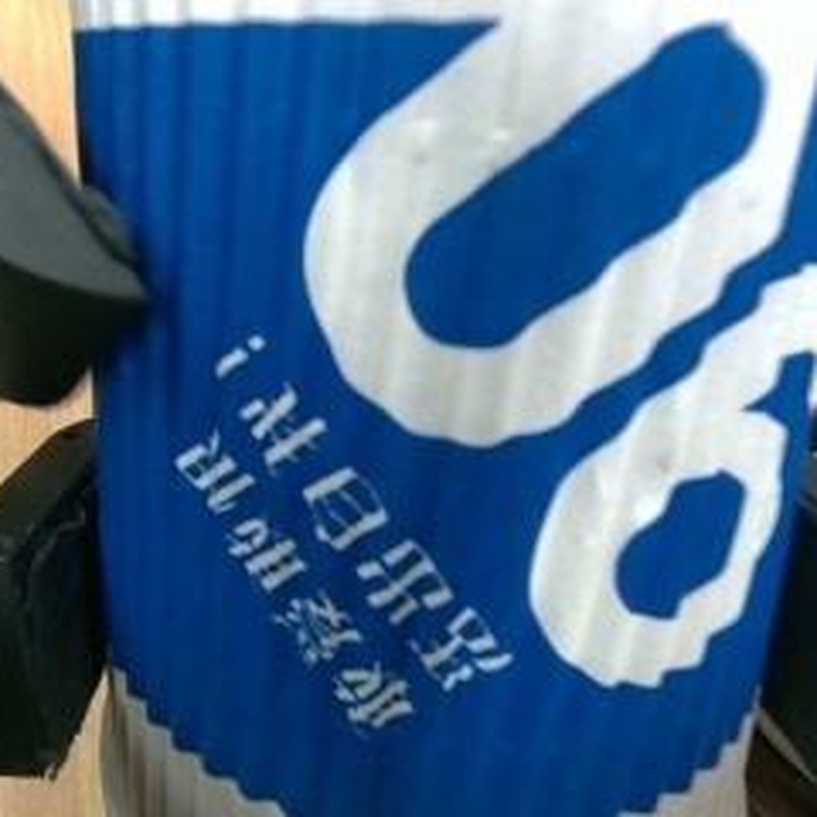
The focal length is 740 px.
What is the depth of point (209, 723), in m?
0.061
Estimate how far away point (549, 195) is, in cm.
4.2
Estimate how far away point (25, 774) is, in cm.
6.9
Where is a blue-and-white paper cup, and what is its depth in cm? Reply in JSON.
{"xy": [440, 379], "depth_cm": 4.6}
